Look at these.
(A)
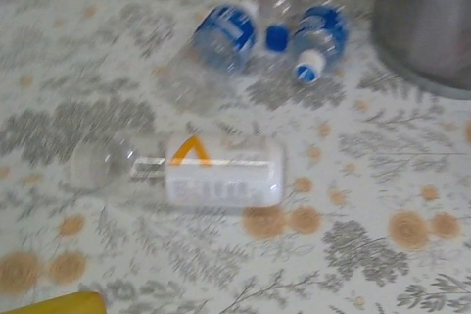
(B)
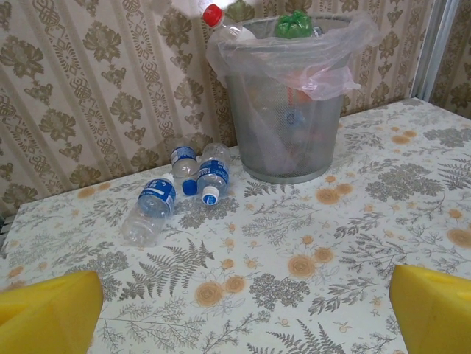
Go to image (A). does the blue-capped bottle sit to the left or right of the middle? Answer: Right
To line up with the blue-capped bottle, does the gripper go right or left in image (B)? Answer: Left
